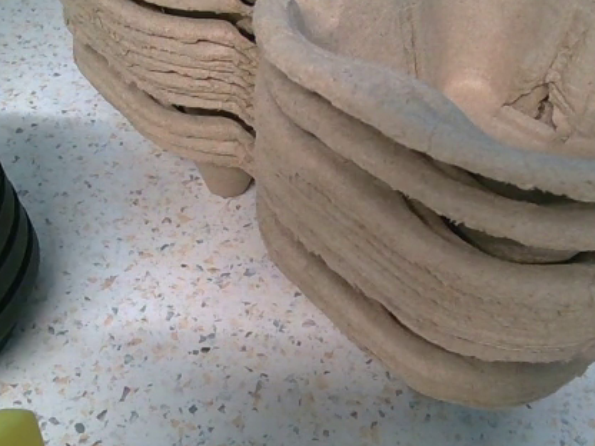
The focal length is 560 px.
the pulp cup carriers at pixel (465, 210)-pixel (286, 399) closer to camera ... the pulp cup carriers at pixel (465, 210)
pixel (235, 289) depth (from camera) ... 0.199 m
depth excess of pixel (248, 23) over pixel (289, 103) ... 0.035 m
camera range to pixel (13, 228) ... 0.162 m
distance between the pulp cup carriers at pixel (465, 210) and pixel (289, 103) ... 0.043 m
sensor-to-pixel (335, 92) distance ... 0.099 m
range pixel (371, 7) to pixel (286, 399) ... 0.116 m
